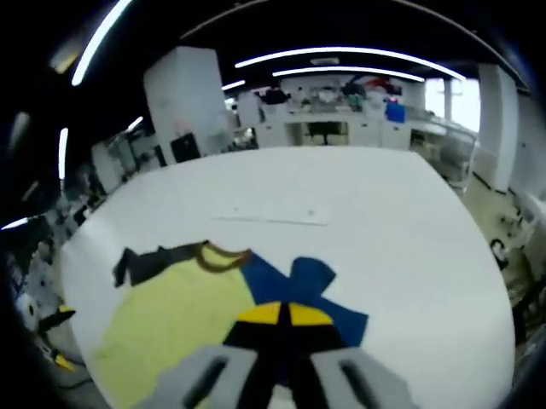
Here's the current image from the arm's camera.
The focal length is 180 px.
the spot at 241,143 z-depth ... 279cm
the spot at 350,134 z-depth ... 187cm
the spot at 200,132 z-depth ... 236cm
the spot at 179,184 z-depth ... 77cm
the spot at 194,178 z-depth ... 78cm
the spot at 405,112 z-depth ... 154cm
